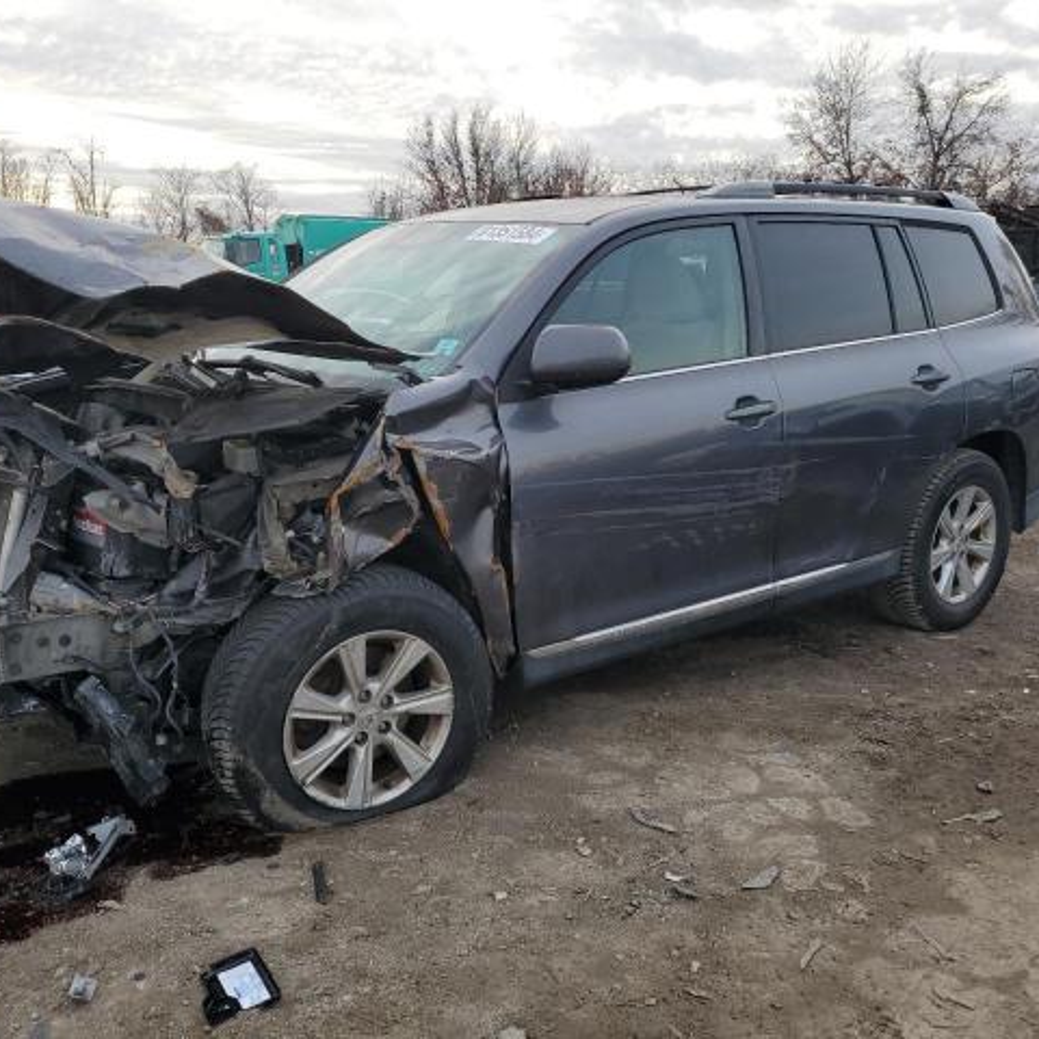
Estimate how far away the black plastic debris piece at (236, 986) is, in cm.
253.7
